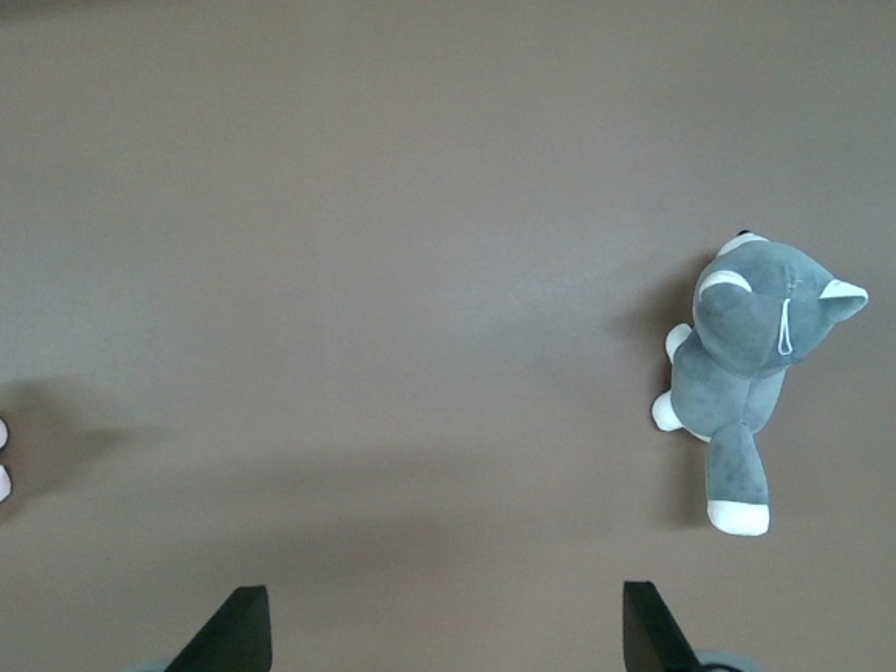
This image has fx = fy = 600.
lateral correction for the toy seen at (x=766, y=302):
Right: 24 centimetres
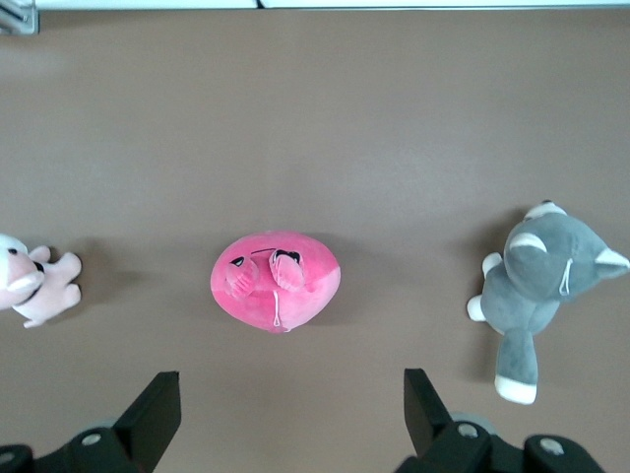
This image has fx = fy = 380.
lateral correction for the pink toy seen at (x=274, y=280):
Left: 4 centimetres
